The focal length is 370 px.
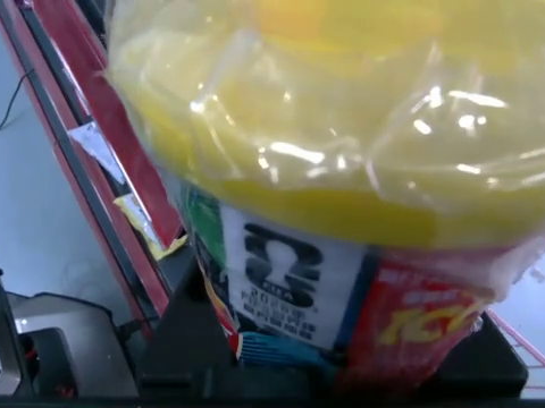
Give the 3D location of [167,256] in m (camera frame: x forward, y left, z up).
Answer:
(0.576, 0.161, -0.081)

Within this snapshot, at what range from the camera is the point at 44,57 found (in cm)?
75.0

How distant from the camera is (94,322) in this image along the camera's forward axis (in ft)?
2.588

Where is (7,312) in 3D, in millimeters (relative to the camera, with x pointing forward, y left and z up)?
(446, 316, -130)

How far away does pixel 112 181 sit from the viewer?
0.623m

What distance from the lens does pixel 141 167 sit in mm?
208

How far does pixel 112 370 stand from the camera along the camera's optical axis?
0.766 m

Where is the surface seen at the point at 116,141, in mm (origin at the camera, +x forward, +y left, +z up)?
(218, 91, 37)

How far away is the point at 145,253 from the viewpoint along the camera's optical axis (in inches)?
22.63

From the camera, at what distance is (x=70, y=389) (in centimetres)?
75.2

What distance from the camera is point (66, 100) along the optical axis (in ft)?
2.306

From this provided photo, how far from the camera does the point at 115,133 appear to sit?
0.713 feet
